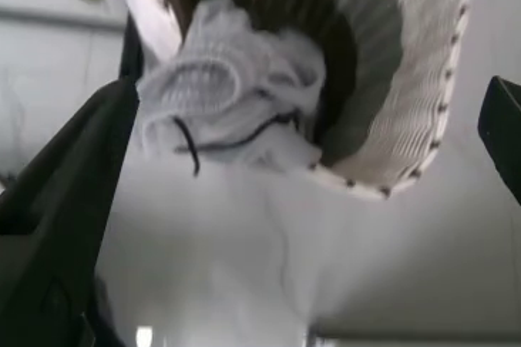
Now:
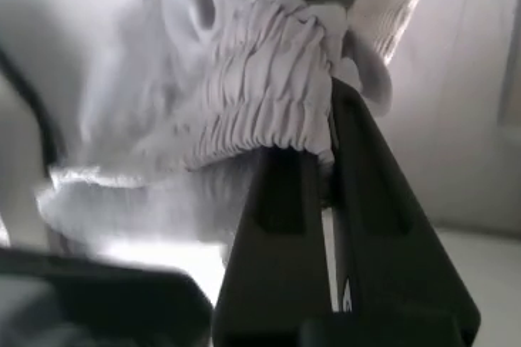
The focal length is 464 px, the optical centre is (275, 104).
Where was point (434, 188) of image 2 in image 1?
out of view
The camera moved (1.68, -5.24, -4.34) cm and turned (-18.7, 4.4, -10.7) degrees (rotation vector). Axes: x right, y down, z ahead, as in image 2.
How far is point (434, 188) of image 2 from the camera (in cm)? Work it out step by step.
In image 1: out of view, so can't triangulate
Estimated depth ≈ 101.8 cm
